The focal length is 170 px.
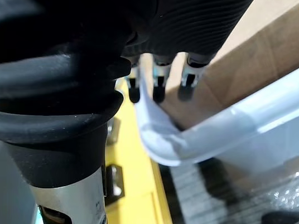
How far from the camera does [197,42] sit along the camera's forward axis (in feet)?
0.270

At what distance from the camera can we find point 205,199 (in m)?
0.562

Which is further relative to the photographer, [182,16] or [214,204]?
[214,204]

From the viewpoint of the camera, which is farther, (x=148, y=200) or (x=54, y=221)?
(x=148, y=200)

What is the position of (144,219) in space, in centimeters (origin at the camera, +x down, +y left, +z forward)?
(33.5, 1.7, 51.4)

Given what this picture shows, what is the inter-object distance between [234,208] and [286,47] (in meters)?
0.512

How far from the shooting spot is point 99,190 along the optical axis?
2.92 inches

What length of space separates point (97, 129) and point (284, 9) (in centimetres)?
17.3

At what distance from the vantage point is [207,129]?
160mm

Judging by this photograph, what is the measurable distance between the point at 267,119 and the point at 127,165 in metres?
0.558

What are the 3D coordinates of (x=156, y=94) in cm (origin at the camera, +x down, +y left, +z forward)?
(-1.5, -0.6, 15.2)

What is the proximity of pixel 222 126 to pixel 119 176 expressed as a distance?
53.5 cm

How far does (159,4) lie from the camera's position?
6.0 centimetres

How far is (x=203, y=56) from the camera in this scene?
9.8 cm

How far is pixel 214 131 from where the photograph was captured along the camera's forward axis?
0.157m

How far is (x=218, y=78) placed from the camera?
177 mm

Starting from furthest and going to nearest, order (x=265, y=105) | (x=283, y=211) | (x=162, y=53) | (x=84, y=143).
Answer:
(x=283, y=211) → (x=265, y=105) → (x=162, y=53) → (x=84, y=143)
